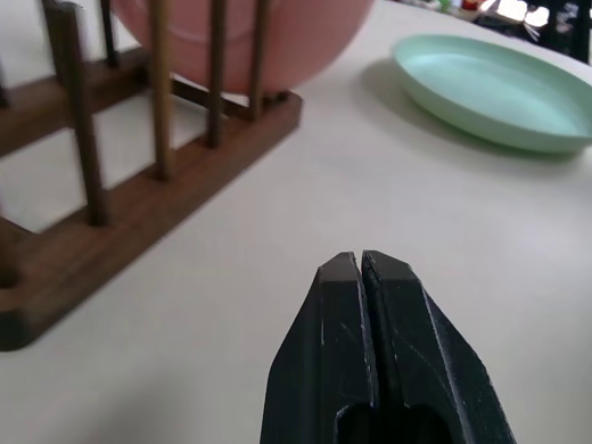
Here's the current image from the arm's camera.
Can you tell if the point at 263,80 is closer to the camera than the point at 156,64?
no

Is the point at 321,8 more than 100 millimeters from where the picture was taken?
yes

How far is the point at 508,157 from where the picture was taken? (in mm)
311 millimeters

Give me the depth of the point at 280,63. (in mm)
243 millimeters

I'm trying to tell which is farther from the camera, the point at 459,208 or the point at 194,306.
the point at 459,208

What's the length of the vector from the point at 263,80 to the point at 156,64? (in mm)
93 millimeters

